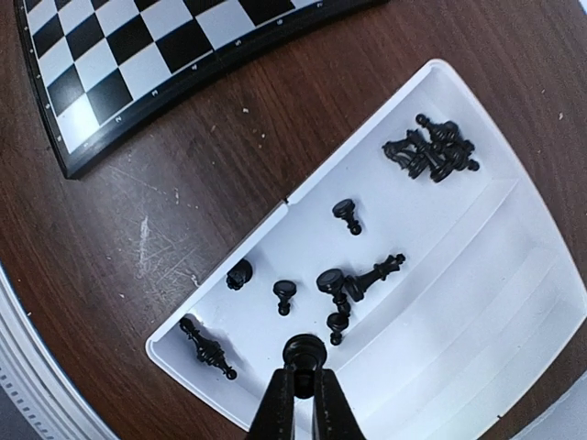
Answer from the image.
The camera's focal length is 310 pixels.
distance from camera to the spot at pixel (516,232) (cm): 22
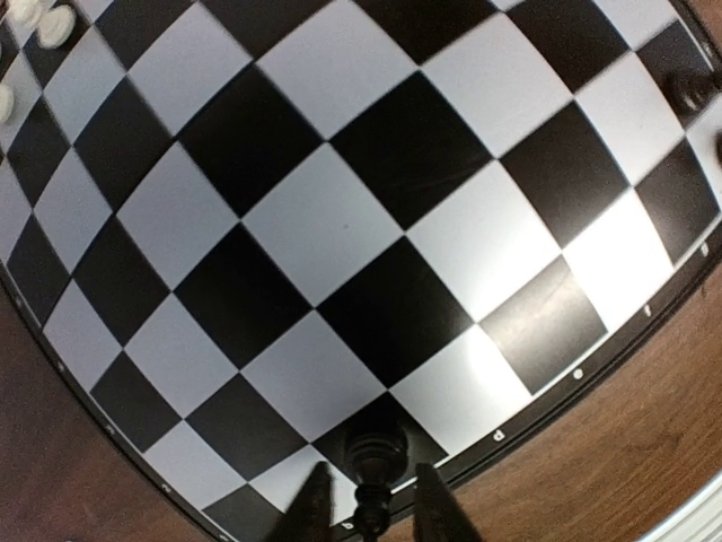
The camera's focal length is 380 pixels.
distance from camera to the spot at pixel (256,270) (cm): 10
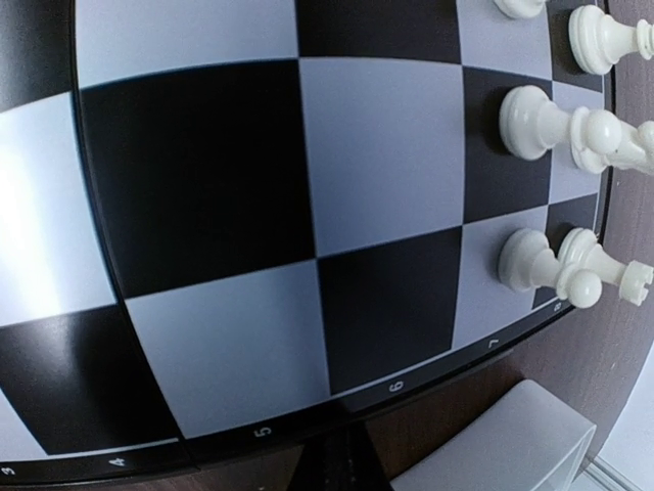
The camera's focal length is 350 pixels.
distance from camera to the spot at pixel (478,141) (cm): 7
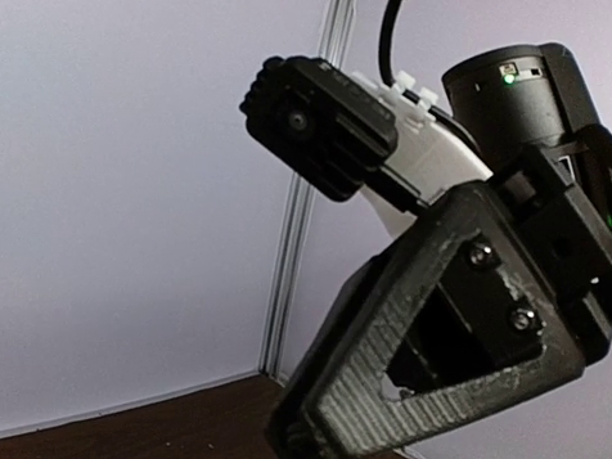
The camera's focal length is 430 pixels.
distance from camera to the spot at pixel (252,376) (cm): 79
